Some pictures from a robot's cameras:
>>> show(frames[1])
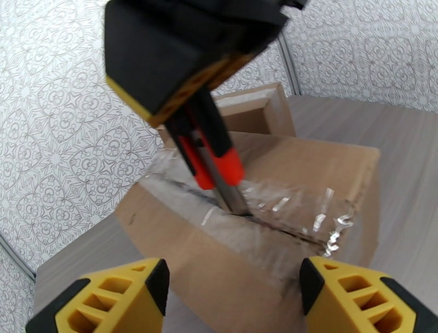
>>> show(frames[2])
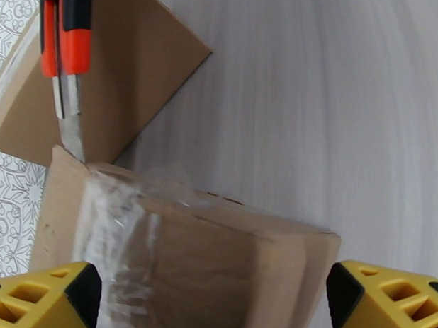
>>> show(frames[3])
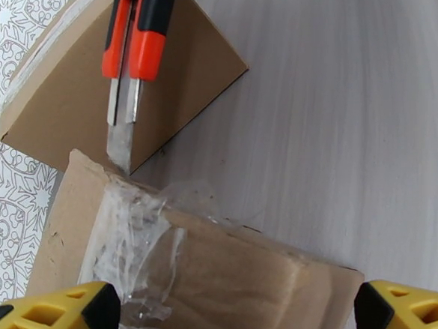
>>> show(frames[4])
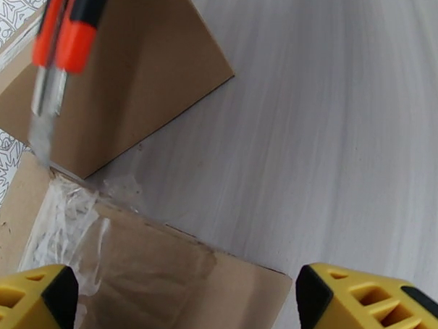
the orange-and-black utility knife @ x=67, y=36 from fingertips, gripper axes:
Left: 5cm, up: 7cm, forward: 6cm.
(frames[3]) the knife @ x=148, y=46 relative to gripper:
Left: 4cm, up: 7cm, forward: 7cm.
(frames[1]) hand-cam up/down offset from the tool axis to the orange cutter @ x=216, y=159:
Up: 3cm.
